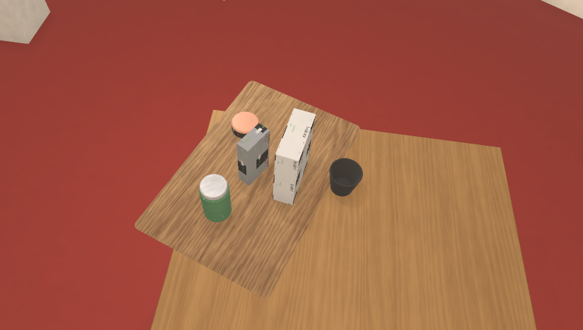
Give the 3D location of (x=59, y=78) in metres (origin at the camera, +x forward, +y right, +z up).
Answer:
(2.178, -1.198, 0.449)

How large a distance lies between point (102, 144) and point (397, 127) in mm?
1436

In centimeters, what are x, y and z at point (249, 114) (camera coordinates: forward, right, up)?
(128.9, -12.7, 15.4)

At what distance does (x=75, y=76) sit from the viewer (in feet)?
7.186

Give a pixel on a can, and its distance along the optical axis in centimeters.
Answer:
(243, 123), 126.9 centimeters

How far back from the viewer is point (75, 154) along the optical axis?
1.932 m

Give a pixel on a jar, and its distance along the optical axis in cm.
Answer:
(215, 197), 101.4 cm

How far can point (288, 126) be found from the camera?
1037 millimetres

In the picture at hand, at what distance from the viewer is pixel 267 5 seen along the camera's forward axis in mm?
2616

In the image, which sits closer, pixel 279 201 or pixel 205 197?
pixel 205 197

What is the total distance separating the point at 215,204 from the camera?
1035mm

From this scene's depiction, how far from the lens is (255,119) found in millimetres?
1281

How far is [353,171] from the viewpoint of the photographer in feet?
3.893

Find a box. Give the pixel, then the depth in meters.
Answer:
(293, 155), 0.989 meters

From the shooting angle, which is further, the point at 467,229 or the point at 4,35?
the point at 4,35

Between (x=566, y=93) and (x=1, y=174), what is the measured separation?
2.890m

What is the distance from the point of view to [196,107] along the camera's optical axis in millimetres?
2130

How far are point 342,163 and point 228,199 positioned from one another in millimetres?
336

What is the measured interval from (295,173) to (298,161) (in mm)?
53

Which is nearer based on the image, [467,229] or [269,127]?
[467,229]
